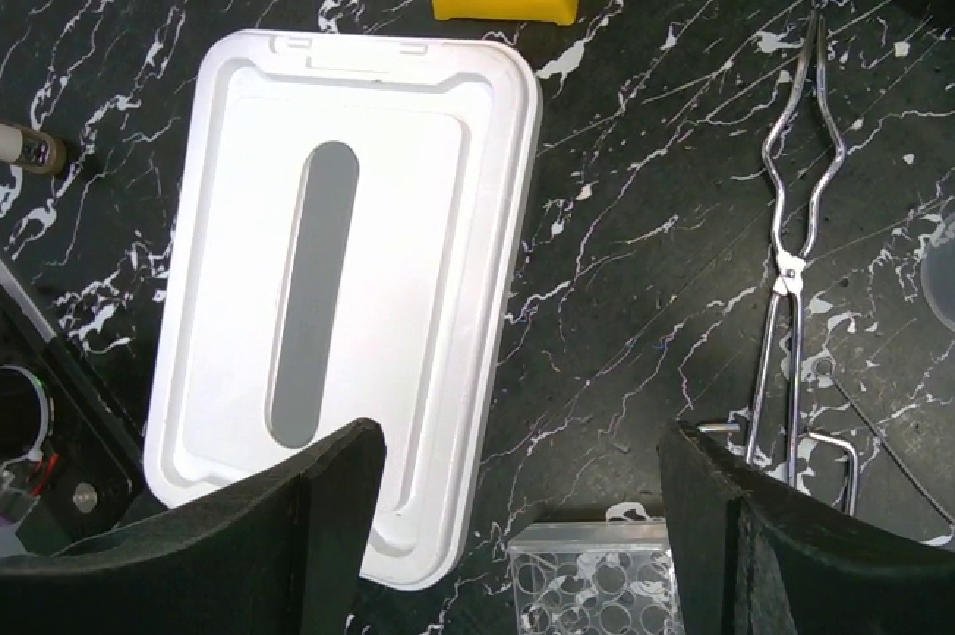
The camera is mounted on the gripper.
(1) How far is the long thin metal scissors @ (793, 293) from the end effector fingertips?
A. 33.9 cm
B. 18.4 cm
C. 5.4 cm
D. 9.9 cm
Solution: B
